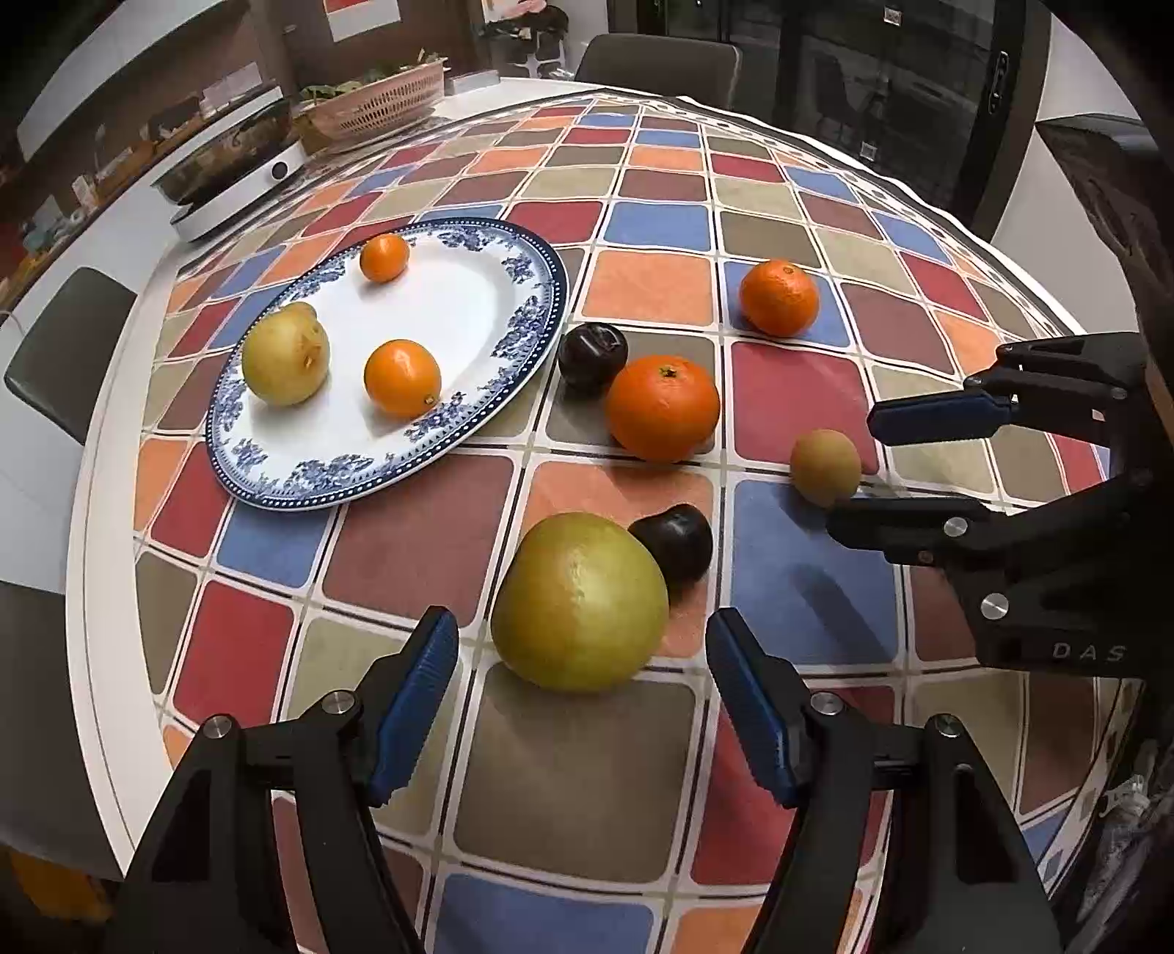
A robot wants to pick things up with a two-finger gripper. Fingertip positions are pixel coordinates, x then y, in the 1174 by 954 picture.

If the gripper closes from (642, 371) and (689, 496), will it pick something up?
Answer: Yes

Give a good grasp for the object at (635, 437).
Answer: [[580, 430], [740, 448]]

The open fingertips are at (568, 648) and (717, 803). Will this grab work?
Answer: No

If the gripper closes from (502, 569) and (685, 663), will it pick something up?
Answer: Yes

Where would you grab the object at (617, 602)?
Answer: [[466, 649], [699, 591]]

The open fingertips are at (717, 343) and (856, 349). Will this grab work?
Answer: No

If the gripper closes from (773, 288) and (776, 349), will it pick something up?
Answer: Yes

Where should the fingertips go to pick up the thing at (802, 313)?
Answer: [[721, 303], [826, 325]]

